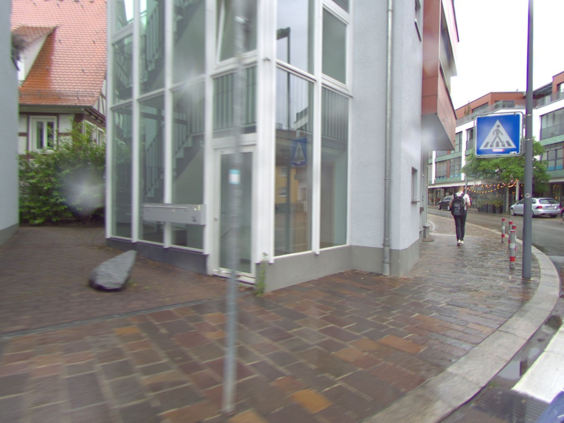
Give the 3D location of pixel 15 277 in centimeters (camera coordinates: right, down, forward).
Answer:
(-408, 97, 566)

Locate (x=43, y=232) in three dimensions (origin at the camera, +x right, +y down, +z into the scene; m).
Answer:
(-6.85, 0.57, 10.64)

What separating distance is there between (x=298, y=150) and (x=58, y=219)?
33.7 ft

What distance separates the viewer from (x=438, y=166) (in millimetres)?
51329

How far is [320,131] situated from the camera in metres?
8.11

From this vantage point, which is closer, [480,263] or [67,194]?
[480,263]

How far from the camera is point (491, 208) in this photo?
3477 cm

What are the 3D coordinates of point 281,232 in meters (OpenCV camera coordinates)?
(-0.02, 0.48, 8.96)

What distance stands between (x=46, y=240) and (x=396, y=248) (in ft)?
27.3

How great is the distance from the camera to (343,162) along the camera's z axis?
7787 millimetres

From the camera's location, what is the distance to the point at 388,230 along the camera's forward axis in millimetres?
7039

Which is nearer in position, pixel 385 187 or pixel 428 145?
pixel 385 187

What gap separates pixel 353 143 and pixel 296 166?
153 cm

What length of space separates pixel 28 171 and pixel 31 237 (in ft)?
12.6

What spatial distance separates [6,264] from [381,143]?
7.13m

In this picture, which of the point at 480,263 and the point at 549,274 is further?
the point at 480,263

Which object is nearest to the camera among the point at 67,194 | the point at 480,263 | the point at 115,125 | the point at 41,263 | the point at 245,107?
the point at 245,107

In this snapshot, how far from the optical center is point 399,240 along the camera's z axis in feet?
23.1

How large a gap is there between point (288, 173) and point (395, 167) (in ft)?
8.52

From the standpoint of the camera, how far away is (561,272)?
7.50 m

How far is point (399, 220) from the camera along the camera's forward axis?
705cm

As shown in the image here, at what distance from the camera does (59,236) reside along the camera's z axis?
10.0 meters

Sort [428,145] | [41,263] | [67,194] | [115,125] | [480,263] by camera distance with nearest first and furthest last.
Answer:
[41,263]
[480,263]
[115,125]
[67,194]
[428,145]
